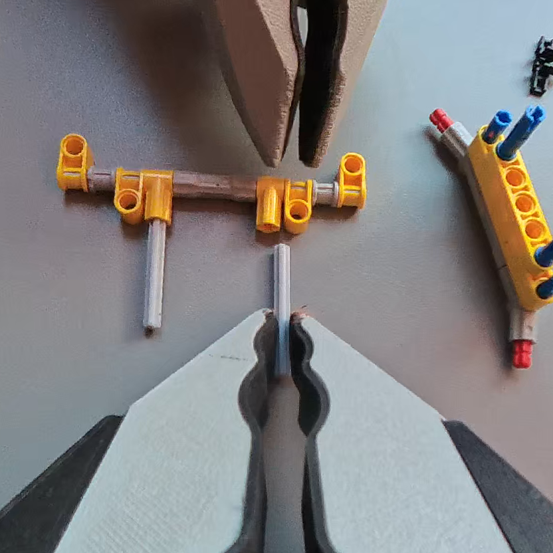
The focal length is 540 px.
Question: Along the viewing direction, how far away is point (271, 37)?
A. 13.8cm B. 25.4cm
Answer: A

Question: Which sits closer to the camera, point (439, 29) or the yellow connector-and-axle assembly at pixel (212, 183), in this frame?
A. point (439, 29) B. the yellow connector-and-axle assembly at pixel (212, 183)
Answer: B

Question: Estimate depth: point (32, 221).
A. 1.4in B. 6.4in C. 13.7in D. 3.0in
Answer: B

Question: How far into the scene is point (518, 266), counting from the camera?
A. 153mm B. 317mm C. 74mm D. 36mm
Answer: A

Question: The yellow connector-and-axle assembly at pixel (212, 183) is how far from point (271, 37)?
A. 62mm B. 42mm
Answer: B

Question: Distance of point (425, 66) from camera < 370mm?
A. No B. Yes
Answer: B

